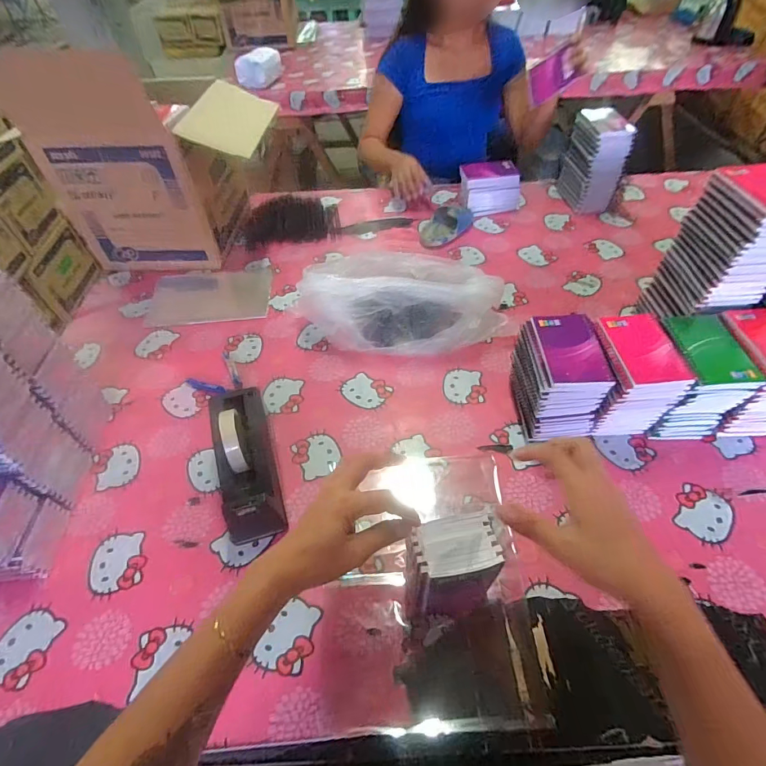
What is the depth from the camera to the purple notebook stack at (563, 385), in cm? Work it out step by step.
Edges: (565, 314), (565, 437)
True size across the line of sight: about 18.6 cm
Size in the image = 437 - 314 = 123 px
Focal length: about 430 px
Distance from the camera = focal length * true size / size in the image = 430 * 18.6 / 123 = 65.0 cm
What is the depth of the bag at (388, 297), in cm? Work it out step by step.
Edges: (298, 302), (501, 302)
True size across the line of sight: about 39.1 cm
Size in the image = 501 - 298 = 203 px
Distance from the camera = focal length * true size / size in the image = 430 * 39.1 / 203 = 82.8 cm
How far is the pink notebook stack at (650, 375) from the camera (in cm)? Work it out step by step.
Edges: (641, 314), (641, 435)
True size across the line of sight: about 18.3 cm
Size in the image = 435 - 314 = 121 px
Distance from the camera = focal length * true size / size in the image = 430 * 18.3 / 121 = 65.0 cm
